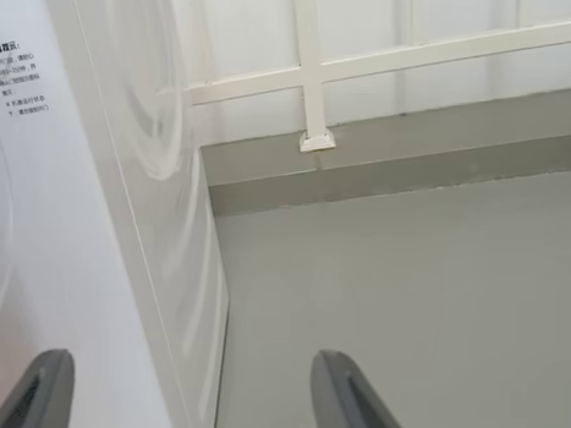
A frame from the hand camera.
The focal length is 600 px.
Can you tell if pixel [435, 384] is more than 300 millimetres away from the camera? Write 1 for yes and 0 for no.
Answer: 1
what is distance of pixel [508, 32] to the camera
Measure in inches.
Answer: approximately 49.3 inches
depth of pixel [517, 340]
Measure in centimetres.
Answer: approximately 78.3 centimetres
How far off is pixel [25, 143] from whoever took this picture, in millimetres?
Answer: approximately 397 millimetres
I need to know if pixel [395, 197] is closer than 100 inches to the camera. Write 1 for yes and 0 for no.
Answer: 1
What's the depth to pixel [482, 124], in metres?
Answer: approximately 1.281 metres
